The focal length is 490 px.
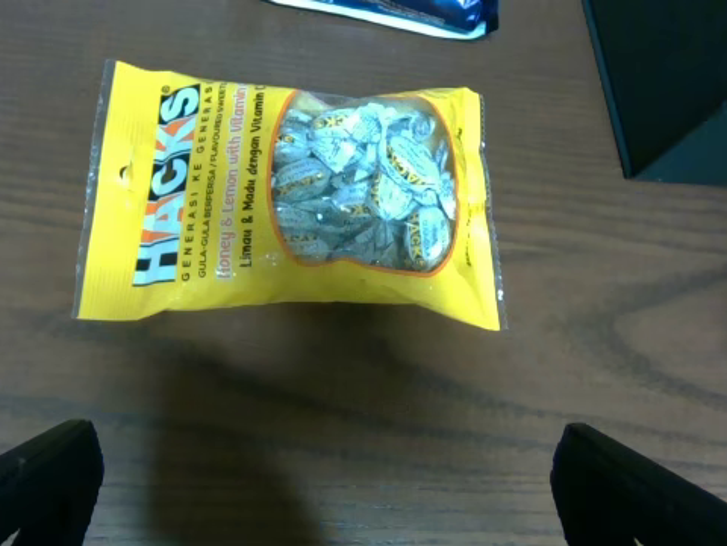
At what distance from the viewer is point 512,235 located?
9.26 inches

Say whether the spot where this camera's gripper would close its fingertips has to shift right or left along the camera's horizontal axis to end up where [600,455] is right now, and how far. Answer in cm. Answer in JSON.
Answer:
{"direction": "right", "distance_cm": 4.8}

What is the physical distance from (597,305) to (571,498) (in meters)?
0.155

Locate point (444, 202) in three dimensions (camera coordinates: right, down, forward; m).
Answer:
(0.032, -0.028, 0.201)

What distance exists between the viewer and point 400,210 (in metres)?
0.196

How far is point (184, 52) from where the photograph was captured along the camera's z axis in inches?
9.50

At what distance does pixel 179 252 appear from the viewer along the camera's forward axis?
0.180 metres

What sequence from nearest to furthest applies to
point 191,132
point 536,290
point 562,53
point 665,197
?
1. point 191,132
2. point 536,290
3. point 665,197
4. point 562,53

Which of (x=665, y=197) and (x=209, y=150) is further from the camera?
(x=665, y=197)

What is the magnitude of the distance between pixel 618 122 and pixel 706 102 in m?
0.055

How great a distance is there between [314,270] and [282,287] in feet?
0.044

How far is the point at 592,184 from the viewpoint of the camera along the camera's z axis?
0.253 meters

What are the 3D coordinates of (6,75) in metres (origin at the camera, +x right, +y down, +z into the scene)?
(-0.171, -0.095, 0.220)

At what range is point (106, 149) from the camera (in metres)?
0.194

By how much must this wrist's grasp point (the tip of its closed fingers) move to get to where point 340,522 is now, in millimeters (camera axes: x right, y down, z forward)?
(0, 58, 85)

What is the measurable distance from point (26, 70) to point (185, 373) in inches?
6.66

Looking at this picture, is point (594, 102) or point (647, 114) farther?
point (594, 102)

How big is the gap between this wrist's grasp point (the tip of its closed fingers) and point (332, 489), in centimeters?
10.1

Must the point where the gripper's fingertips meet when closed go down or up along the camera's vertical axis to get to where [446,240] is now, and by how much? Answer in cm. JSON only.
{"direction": "up", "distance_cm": 4.7}

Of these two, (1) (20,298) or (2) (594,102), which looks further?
(2) (594,102)

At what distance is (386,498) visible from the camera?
0.609 ft

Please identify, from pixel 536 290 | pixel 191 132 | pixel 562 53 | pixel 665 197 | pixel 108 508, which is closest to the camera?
pixel 108 508

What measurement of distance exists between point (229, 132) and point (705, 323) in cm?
22.7

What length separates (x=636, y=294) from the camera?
235 millimetres

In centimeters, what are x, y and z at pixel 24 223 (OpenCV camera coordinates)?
(-14.4, -2.1, 19.7)

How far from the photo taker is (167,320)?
0.194m

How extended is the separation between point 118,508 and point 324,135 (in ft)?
0.519
